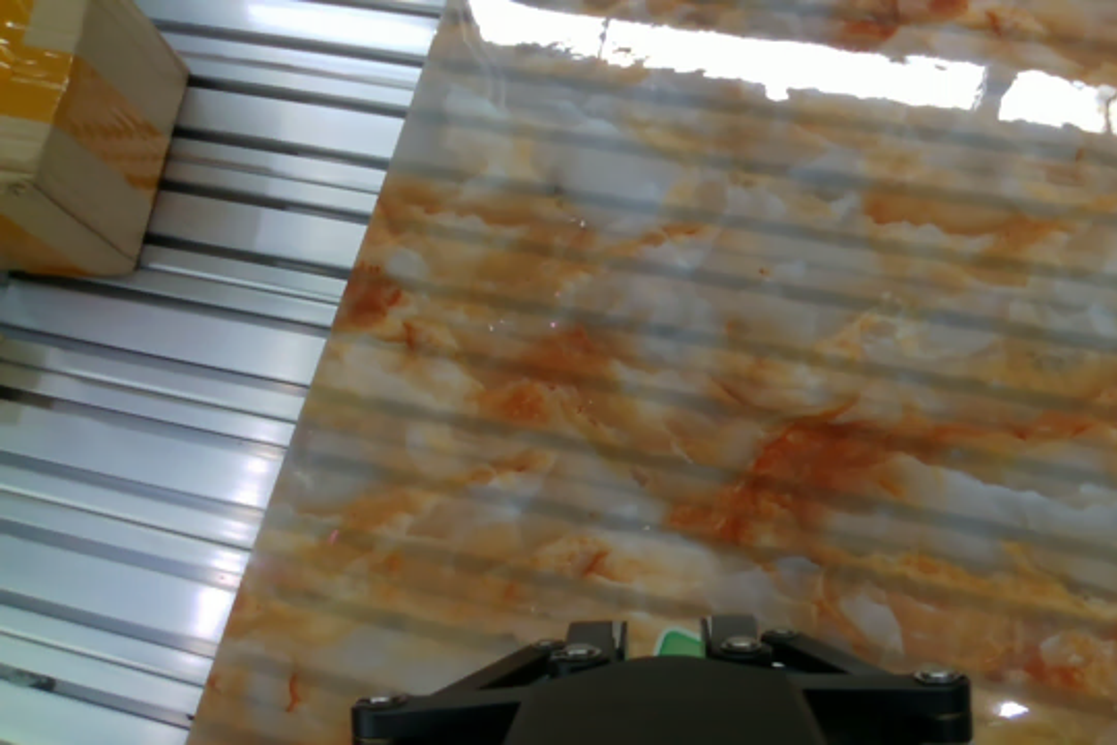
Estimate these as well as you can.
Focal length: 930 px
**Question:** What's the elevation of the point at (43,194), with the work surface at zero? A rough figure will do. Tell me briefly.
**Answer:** Its height is 4 inches.

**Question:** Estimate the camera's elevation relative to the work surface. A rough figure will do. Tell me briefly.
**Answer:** It's 21 inches up.

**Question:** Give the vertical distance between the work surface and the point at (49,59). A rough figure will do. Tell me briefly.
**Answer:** Its height is 5 inches.

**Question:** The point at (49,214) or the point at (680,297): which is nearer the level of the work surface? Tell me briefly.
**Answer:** The point at (680,297) is lower.

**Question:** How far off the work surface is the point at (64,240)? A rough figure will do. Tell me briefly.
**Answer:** Its height is 2 inches.

